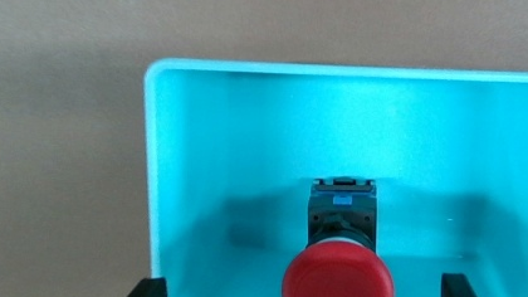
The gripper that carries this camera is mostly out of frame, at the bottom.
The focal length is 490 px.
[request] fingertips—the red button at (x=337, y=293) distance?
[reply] From the fingertips, the distance to the red button at (x=337, y=293) comes to 1.2 cm.
